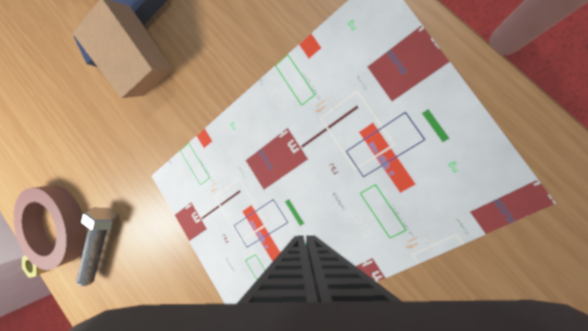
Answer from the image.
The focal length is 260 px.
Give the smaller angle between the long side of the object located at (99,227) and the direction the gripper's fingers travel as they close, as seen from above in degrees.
65
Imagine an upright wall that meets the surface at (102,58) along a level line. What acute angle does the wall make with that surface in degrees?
74
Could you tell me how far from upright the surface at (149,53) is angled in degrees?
1
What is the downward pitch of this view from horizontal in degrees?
71
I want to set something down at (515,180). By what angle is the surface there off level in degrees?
0
